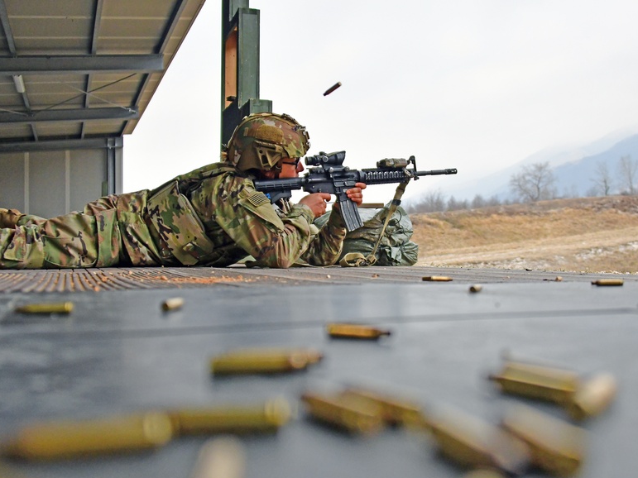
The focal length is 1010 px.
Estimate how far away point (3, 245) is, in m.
3.335
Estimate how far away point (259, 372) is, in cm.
166.1
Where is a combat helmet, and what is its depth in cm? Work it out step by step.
Position in the image: (266, 141)
Edges: (227, 151), (307, 131)
Size in the image = √((307 - 227)² + (151 - 131)²) = 82 px
Actual size ≈ 28.6 cm
Depth = focal length × actual size / size in the image = 1010 × 28.6 / 82 = 352.3 cm
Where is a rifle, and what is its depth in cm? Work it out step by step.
Position in the image: (344, 179)
Edges: (256, 188), (457, 171)
Size in the image = √((457 - 256)² + (188 - 171)²) = 202 px
Actual size ≈ 74.5 cm
Depth = focal length × actual size / size in the image = 1010 × 74.5 / 202 = 372.5 cm
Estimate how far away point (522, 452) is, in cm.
149.6
